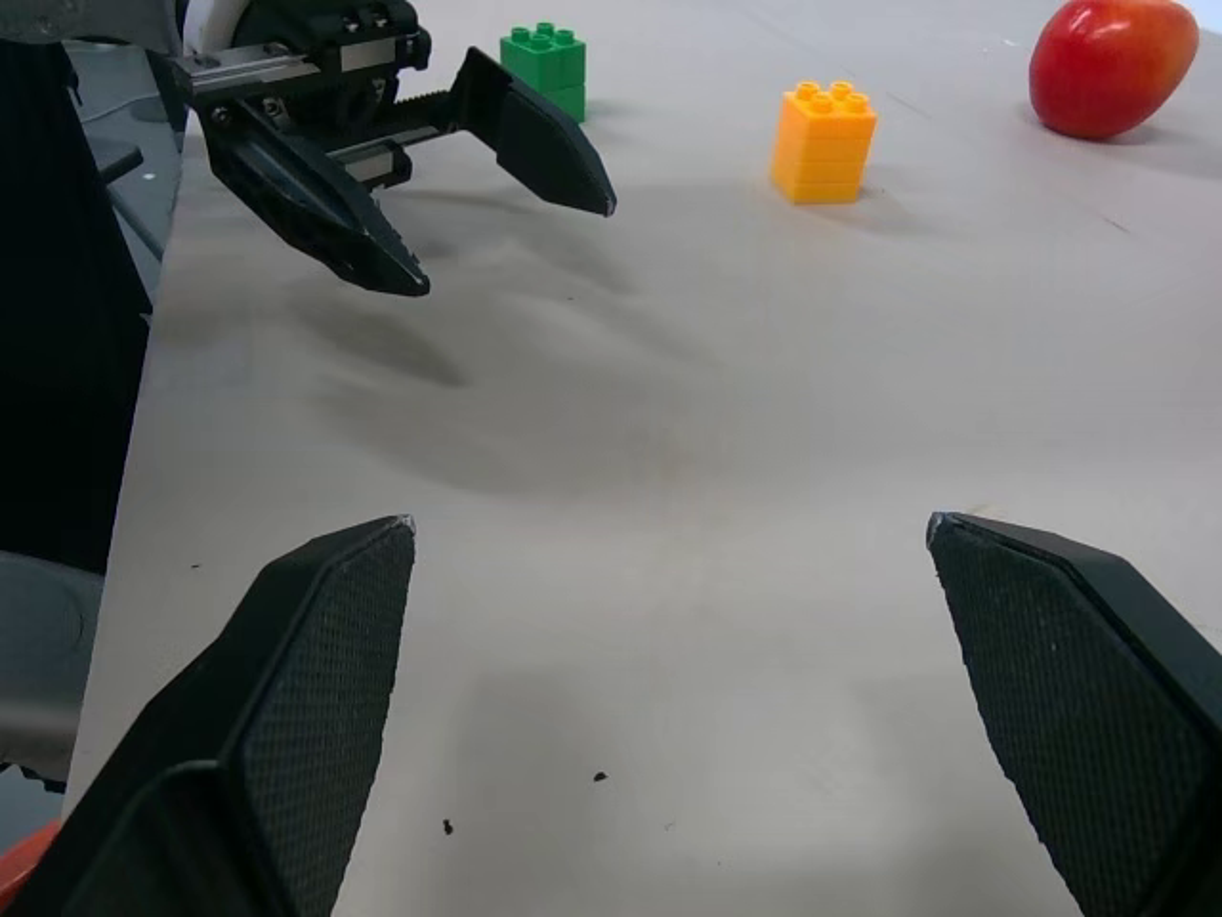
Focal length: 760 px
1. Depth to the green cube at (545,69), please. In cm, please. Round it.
Around 36 centimeters
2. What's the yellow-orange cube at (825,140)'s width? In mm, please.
Around 41 millimeters
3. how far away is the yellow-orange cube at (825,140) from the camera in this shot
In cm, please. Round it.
Around 31 centimeters
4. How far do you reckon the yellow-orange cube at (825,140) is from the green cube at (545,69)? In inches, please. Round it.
Around 6 inches
